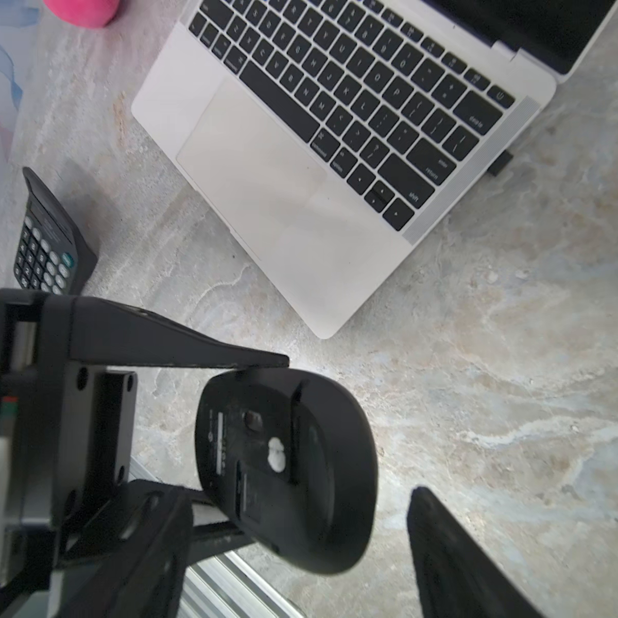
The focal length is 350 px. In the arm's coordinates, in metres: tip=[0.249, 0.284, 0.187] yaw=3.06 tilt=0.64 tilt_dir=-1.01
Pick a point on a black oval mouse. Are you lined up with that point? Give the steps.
Black oval mouse: at (311, 481)
Where the gripper would land, going straight down: (314, 496)
Gap right in the picture ≈ -0.001 m
Gap up in the picture ≈ 0.004 m
Picture right, in the arm's axes = (cos(yaw), sin(yaw)) = (cos(3.06), sin(3.06)) = (-0.997, 0.082)
Picture up, in the arm's axes = (-sin(yaw), cos(yaw)) = (-0.082, -0.997)
Move = gap right * picture right + gap up * picture up = -0.001 * (-0.997, 0.082) + 0.004 * (-0.082, -0.997) = (0.001, -0.004) m
New position = tip + move = (0.249, 0.284) + (0.001, -0.004) = (0.250, 0.280) m
Length of the move = sqrt(0.001^2 + (-0.004)^2) = 0.004 m
Lined up (within 0.02 m)? 0.004 < 0.02, so yes
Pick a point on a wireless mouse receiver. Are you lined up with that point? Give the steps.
Wireless mouse receiver: at (500, 162)
Where the gripper would land, going straight down: (314, 496)
Gap right in the picture ≈ 0.063 m
Gap up in the picture ≈ 0.146 m
Picture right, in the arm's axes = (cos(yaw), sin(yaw)) = (cos(3.06), sin(3.06)) = (-0.997, 0.082)
Picture up, in the arm's axes = (-sin(yaw), cos(yaw)) = (-0.082, -0.997)
Move = gap right * picture right + gap up * picture up = 0.063 * (-0.997, 0.082) + 0.146 * (-0.082, -0.997) = (-0.075, -0.140) m
New position = tip + move = (0.249, 0.284) + (-0.075, -0.140) = (0.174, 0.144) m
Length of the move = sqrt((-0.075)^2 + (-0.140)^2) = 0.159 m
Lined up (within 0.02 m)? 0.159 >= 0.02, so no
